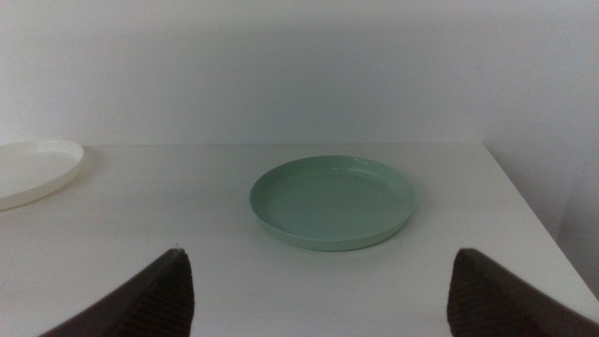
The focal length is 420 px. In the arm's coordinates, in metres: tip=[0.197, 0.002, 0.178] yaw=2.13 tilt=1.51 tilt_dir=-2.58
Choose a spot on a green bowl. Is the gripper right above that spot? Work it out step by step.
Green bowl: pixel (333, 201)
Where the gripper would land: below the image
Offset right in the image ≈ 0.026 m
Offset up in the image ≈ 0.345 m
Image right, in the arm's axes = (cos(yaw), sin(yaw)) = (cos(2.13), sin(2.13)) = (-0.531, 0.848)
Image up, in the arm's axes = (-sin(yaw), cos(yaw)) = (-0.848, -0.531)
Move = offset right × image right + offset up × image up = 0.026 × (-0.531, 0.848) + 0.345 × (-0.848, -0.531) = (-0.306, -0.161) m
Target = tip + move = (0.197, 0.002) + (-0.306, -0.161) = (-0.109, -0.159) m
Distance to move = √((-0.306)² + (-0.161)²) = 0.346 m
Lined up (within 0.02 m)? 0.346 ≥ 0.02, so no
